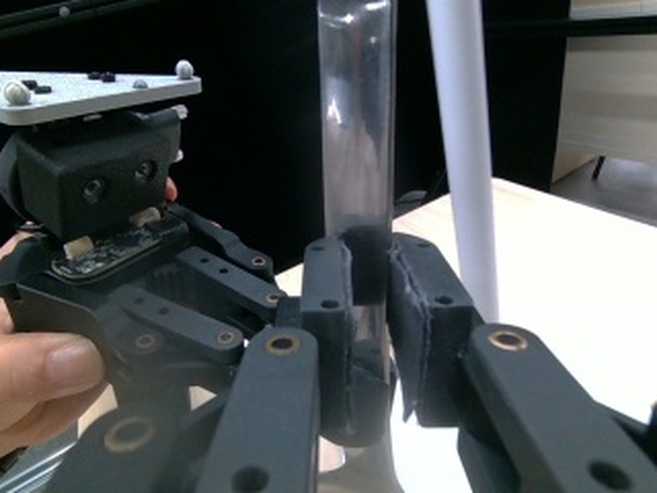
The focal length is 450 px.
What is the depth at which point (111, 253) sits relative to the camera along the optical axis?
6.18 inches

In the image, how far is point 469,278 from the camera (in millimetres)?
225

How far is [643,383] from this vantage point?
0.325 metres

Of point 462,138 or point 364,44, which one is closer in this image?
point 364,44

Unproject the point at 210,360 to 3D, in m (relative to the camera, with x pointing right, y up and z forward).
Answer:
(-0.034, -0.033, 0.128)

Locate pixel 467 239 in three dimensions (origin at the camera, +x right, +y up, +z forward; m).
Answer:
(0.066, 0.003, 0.213)

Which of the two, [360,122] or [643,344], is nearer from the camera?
[360,122]

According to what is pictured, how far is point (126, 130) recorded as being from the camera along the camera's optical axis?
0.525ft

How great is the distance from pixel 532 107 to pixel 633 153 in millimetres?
433

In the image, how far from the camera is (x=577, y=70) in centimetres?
156.6

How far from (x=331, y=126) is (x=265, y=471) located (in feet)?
0.247

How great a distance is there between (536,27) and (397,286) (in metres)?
1.463

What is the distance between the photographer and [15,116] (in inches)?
5.02

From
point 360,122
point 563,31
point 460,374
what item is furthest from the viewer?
point 563,31

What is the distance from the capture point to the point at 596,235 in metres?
0.489

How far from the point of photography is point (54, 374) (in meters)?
0.137

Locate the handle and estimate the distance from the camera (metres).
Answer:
(358, 124), 0.097 metres

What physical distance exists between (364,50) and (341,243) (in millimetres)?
42
